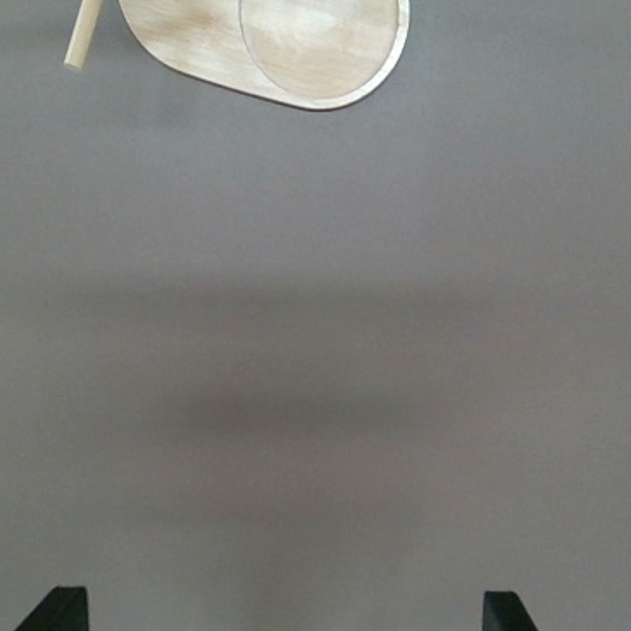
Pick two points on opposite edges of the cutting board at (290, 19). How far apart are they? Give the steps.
Physical size ≈ 21.2 cm
Edges: (126, 19), (407, 19)
Size in the image = 407 − 126 = 281 px
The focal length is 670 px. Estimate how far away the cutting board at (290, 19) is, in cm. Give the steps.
Distance from the camera = focal length × physical size ÷ size in the image = 670 × 21.2 ÷ 281 = 50.5 cm
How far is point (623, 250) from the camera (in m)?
0.57
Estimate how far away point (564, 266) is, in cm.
57.2
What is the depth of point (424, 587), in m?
0.66
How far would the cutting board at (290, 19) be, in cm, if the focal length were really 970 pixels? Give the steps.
Distance from the camera = focal length × physical size ÷ size in the image = 970 × 21.2 ÷ 281 = 73.2 cm
